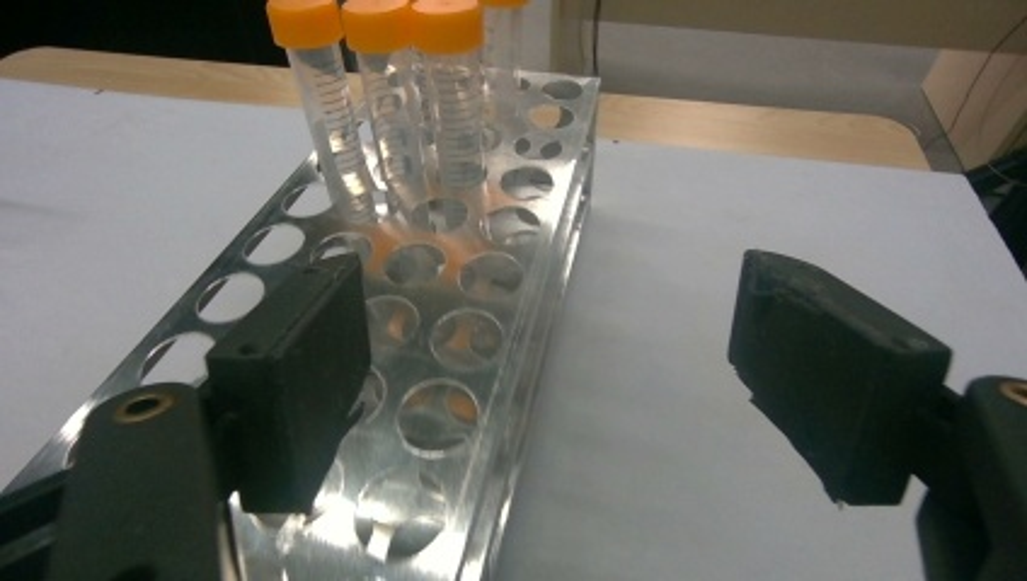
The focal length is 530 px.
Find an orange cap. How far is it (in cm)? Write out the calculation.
Pixel: (311, 27)
Opposite edges: (272, 24), (340, 24)
Span in pixels = 340 − 272 = 68 px
Physical span ≈ 2.0 cm
Depth = focal length × physical span ÷ span in pixels = 530 × 2.0 ÷ 68 = 15.6 cm
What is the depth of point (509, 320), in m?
0.142
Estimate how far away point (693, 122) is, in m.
0.387
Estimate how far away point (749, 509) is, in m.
0.177
